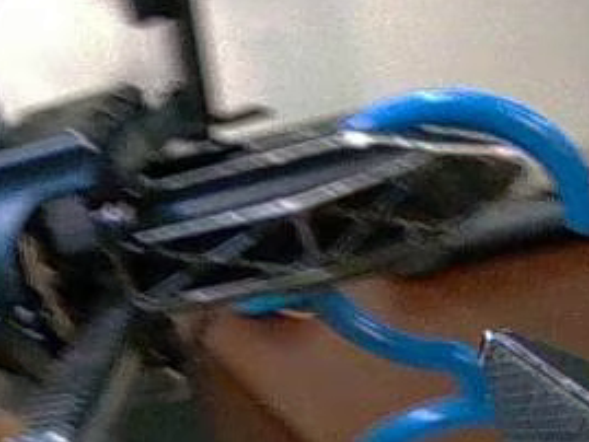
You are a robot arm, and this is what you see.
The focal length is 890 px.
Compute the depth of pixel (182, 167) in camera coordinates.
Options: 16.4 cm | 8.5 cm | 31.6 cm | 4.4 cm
16.4 cm
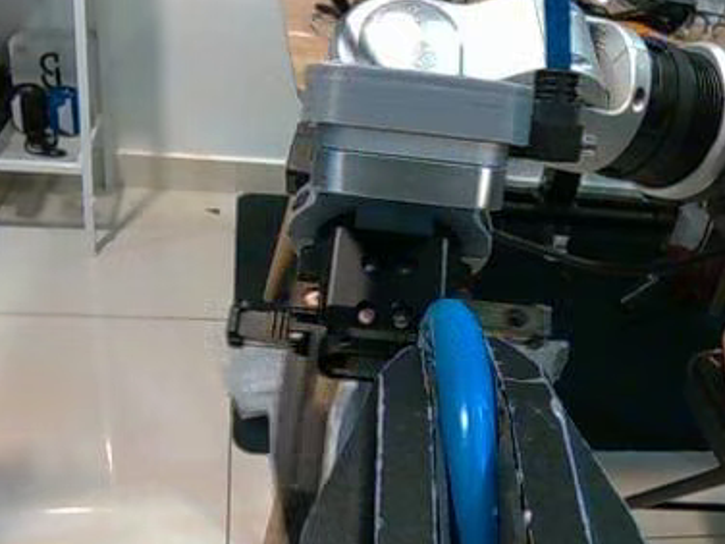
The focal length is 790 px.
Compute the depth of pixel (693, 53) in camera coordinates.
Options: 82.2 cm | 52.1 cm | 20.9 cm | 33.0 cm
33.0 cm
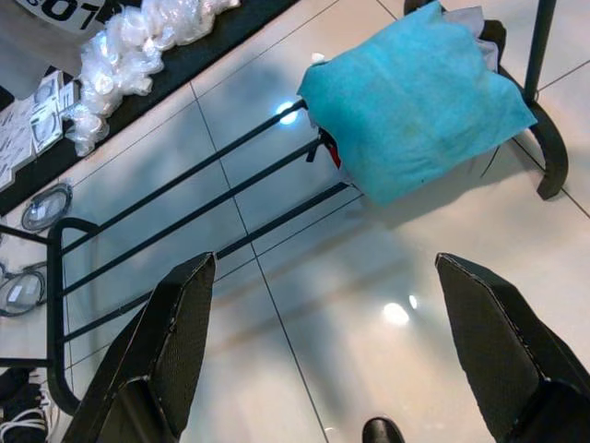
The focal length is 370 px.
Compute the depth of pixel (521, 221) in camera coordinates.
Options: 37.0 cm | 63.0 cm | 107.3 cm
63.0 cm
